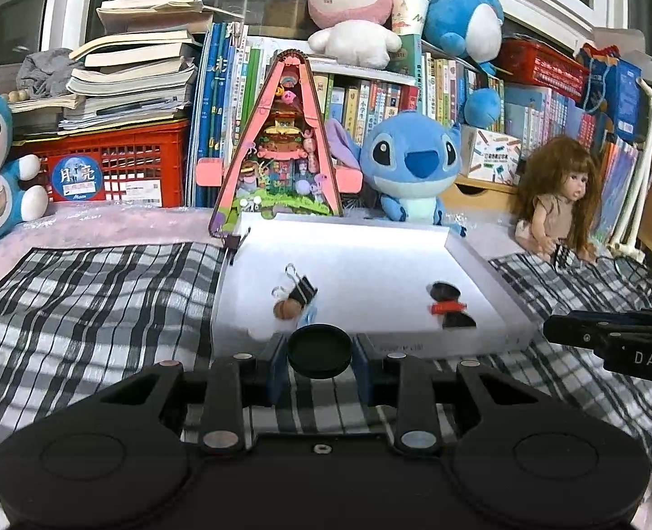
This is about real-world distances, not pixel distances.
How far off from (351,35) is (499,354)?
0.54 metres

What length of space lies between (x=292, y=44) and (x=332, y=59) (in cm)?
17.7

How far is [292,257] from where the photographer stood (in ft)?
1.27

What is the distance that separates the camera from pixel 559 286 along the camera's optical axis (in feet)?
1.36

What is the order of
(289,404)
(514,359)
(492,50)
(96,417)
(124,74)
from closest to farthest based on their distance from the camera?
(96,417)
(289,404)
(514,359)
(124,74)
(492,50)

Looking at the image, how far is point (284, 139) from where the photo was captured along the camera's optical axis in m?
0.40

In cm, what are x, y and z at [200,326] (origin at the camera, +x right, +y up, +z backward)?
(-10.5, -5.1, -26.7)

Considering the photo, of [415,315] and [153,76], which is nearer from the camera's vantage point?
[415,315]

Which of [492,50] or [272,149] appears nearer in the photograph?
[272,149]

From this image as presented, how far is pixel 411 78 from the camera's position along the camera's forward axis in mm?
482

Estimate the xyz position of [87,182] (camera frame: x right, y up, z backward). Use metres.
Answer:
(-0.383, 0.131, -0.432)

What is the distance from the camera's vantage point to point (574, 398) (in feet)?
0.78

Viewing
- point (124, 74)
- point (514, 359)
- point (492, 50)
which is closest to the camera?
point (514, 359)

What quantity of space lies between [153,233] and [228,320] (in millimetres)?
213

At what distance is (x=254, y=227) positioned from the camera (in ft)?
1.39

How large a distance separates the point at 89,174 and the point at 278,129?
1.044 feet

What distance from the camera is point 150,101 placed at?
383 millimetres

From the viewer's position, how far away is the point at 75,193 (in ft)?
1.43

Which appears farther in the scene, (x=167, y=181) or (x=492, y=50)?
(x=492, y=50)

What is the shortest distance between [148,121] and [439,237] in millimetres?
449

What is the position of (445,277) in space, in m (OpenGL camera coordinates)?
(0.147, -0.015, -0.400)

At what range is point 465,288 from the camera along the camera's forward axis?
1.255 feet

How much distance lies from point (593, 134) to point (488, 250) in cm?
49.0
